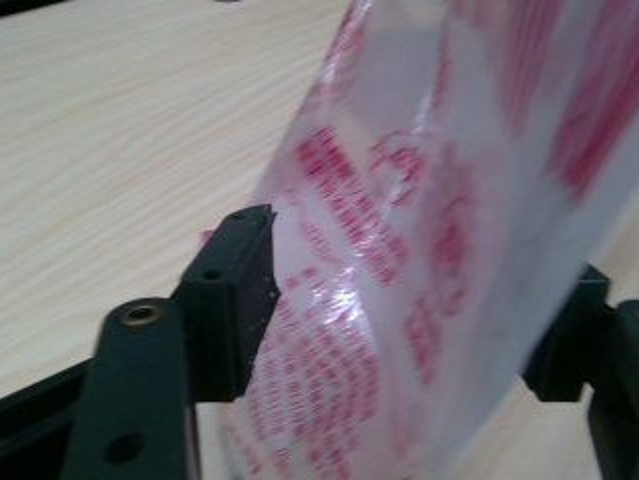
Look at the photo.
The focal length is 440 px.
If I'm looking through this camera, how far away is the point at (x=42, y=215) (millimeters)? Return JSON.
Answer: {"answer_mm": 238}
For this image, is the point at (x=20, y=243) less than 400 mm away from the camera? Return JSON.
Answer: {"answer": true}
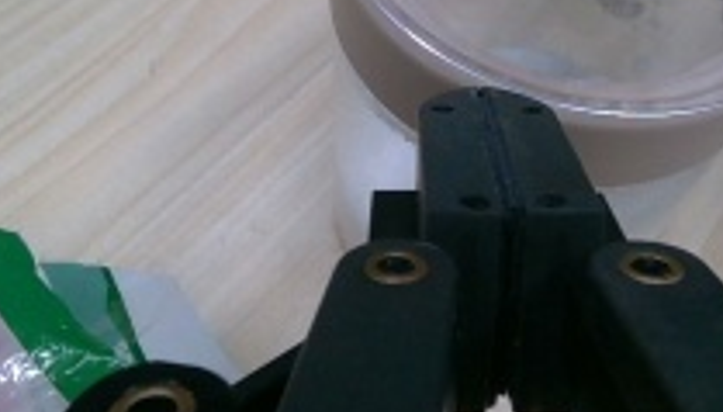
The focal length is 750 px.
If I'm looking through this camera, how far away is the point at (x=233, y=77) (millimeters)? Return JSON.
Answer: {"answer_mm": 219}
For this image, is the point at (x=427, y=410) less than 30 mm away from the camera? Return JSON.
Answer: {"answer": false}
